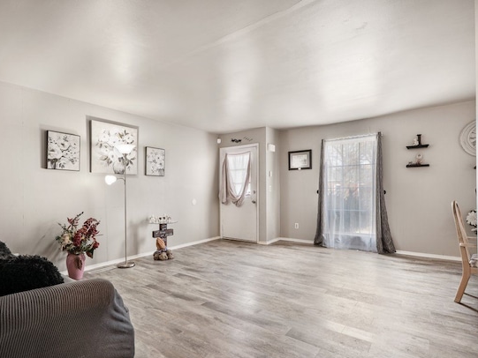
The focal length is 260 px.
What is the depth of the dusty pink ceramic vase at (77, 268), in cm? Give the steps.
Edges: (75, 254), (75, 280)
True size ≈ 33.1 cm
Size in pixels = 280 - 254 = 26 px
Distance from the camera = focal length · true size / size in pixels = 260 · 33.1 / 26 = 331.0 cm
